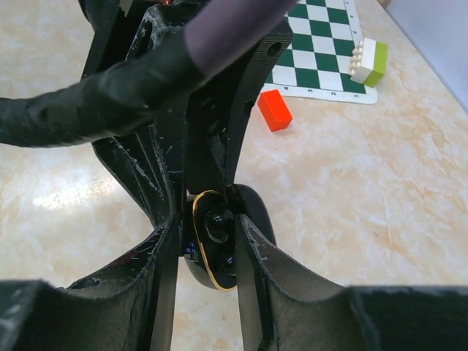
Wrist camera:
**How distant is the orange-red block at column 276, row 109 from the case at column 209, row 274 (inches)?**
Approximately 12.2 in

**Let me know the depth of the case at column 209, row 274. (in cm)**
Approximately 15.8 cm

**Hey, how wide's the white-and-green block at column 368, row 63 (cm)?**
Approximately 5.2 cm

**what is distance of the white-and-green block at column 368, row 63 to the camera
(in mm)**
Approximately 470 mm

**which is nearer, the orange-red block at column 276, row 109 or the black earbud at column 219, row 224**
The black earbud

